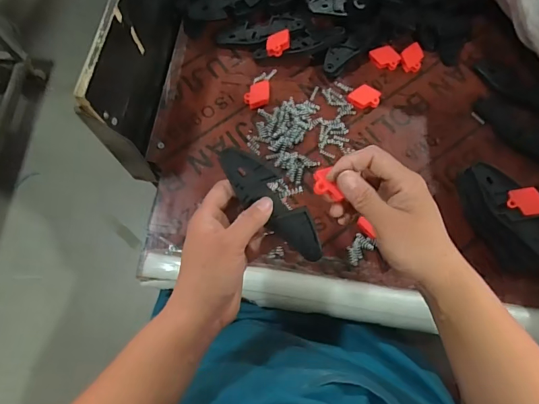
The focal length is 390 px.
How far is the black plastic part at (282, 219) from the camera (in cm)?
34.9
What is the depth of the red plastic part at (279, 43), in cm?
54.2
